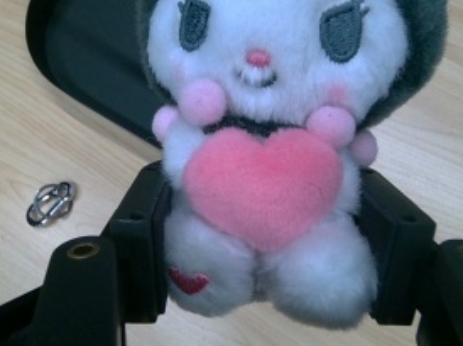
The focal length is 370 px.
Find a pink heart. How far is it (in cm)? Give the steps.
Location: (262, 186)
Endpoints: (233, 234), (290, 129)
Apparent size = √((290 − 233)² + (234 − 129)²) = 119 px
Actual size ≈ 2.4 cm
Depth = focal length × actual size ÷ apparent size = 370 × 2.4 ÷ 119 = 7.5 cm
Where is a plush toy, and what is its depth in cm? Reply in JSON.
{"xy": [289, 54], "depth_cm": 7.1}
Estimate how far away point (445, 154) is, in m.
0.29
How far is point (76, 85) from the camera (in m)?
0.33
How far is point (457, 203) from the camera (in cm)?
28.7
